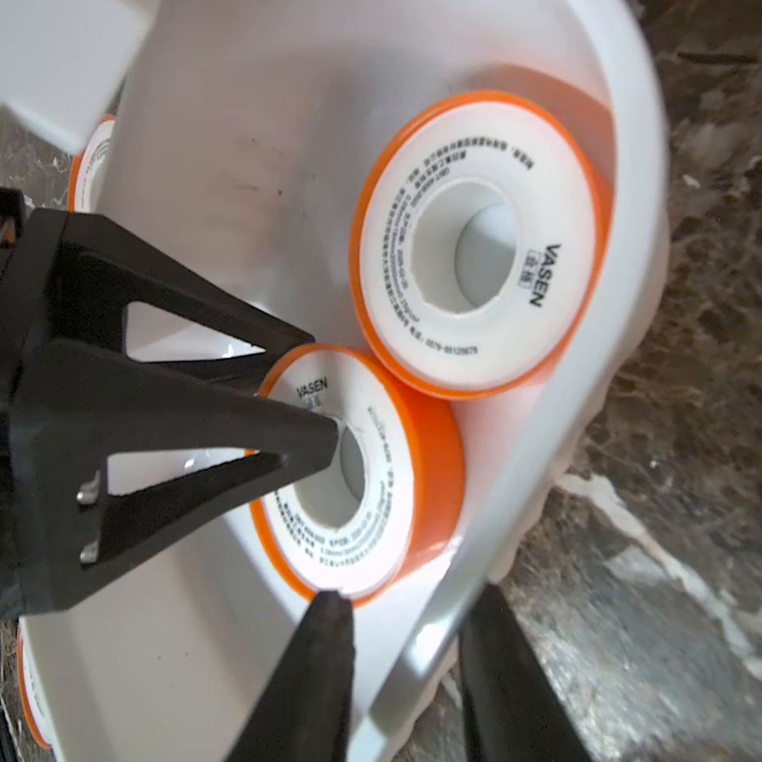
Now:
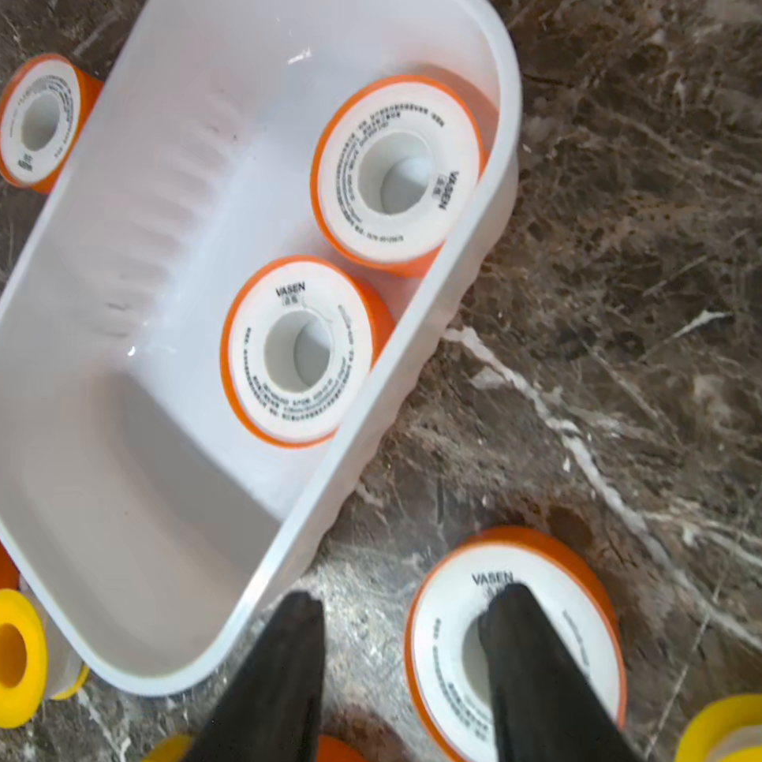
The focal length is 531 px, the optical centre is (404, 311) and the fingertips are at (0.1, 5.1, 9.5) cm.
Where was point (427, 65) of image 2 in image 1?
[507, 66]
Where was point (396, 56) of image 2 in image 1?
[463, 58]
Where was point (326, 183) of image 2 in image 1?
[369, 262]
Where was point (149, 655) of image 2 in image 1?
out of view
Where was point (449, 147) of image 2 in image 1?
[542, 201]
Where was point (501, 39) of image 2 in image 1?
[612, 19]
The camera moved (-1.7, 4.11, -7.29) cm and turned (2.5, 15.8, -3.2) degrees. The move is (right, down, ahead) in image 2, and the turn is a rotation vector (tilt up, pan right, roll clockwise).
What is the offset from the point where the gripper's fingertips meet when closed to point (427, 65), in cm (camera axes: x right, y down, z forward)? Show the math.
In image 1: (507, 66)
Lens distortion: small
Corrected for the turn = (507, 66) rotated by (-2.5, -15.8, 3.2) degrees = (371, 100)
Shift in x = 371 - 427 = -56 px
Pixels from centre = 371 - 404 = -33 px
Depth = (focal length · move right - pixels from centre · move ahead) / shift = (531 · (-1.7) - (-33) · (-7.29)) / (-56) = (-902.7 - 240.57) / (-56) = -1143.27 / (-56) = 20.4 cm
Right of the camera ≈ 0.9 cm
Down from the camera ≈ -8.8 cm
From the fingertips = (right, down, depth) - fingertips = (0.9, -8.8, 20.4) - (0.1, 5.1, 9.5) = (0.8, -13.9, 10.9) cm
Would closing now pinch that exact spot? no
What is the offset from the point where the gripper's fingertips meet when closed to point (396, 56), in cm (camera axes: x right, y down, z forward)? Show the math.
In image 1: (463, 58)
Lens distortion: small
Corrected for the turn = (463, 58) rotated by (-2.5, -15.8, 3.2) degrees = (329, 85)
Shift in x = 329 - 396 = -67 px
Pixels from centre = 329 - 404 = -75 px
Depth = (focal length · move right - pixels from centre · move ahead) / shift = (531 · (-1.7) - (-75) · (-7.29)) / (-67) = (-902.7 - 546.75) / (-67) = -1449.45 / (-67) = 21.6 cm
Right of the camera ≈ -0.3 cm
Down from the camera ≈ -9.7 cm
From the fingertips = (right, down, depth) - fingertips = (-0.3, -9.7, 21.6) - (0.1, 5.1, 9.5) = (-0.4, -14.8, 12.1) cm
Would closing now pinch that exact spot? no
